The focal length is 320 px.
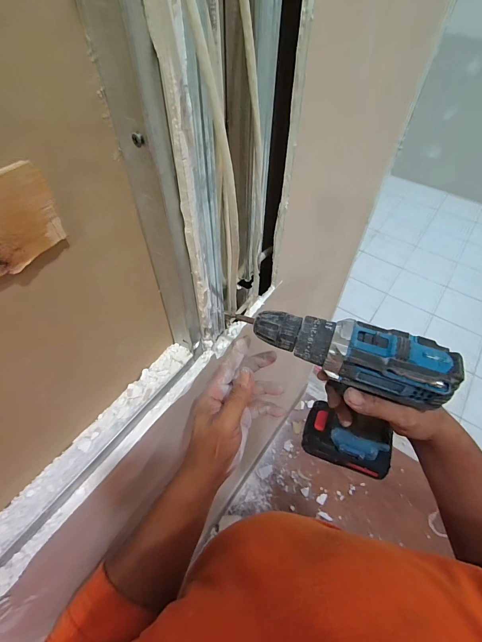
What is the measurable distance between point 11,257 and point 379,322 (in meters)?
2.130

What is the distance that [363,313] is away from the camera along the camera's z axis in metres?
2.040

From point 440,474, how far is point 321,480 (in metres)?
1.207

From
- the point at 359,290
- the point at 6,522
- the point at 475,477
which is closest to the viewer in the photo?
the point at 6,522

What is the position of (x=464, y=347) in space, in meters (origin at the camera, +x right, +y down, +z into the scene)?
(1.355, 0.160, 1.913)

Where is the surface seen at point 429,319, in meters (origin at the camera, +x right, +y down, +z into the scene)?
(1.220, -0.012, 2.043)

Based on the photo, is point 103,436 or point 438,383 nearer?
point 438,383

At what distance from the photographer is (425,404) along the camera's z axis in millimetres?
297

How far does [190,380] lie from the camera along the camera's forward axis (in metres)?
0.373

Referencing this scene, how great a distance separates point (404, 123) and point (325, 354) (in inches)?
23.74

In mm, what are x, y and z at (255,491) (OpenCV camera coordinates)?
(64, 755, 1393)

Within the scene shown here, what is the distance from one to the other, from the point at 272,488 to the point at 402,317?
1351 millimetres

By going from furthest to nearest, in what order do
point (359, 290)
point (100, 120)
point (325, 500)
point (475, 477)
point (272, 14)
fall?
point (359, 290)
point (325, 500)
point (475, 477)
point (272, 14)
point (100, 120)

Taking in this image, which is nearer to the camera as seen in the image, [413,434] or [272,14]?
[272,14]

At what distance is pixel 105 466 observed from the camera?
313 millimetres

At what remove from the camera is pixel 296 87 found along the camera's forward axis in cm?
27.6

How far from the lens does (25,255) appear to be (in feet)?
0.589

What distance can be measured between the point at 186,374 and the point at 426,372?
0.817ft

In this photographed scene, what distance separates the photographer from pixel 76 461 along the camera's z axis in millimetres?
299

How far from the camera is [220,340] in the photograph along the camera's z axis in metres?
0.419

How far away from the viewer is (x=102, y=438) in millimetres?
313

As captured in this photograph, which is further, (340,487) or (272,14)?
(340,487)

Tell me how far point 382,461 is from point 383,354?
7.04 inches
